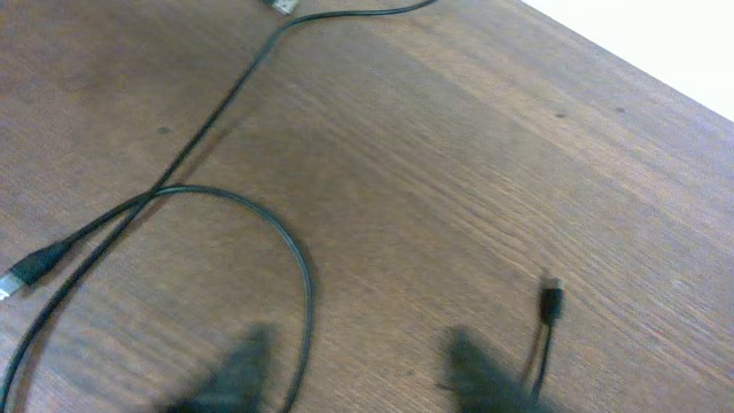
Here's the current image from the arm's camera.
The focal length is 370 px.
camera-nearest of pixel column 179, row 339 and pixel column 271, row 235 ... pixel column 179, row 339
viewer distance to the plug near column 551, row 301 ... 0.210 m
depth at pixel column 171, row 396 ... 0.157 m
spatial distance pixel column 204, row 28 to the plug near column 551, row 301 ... 0.284 m
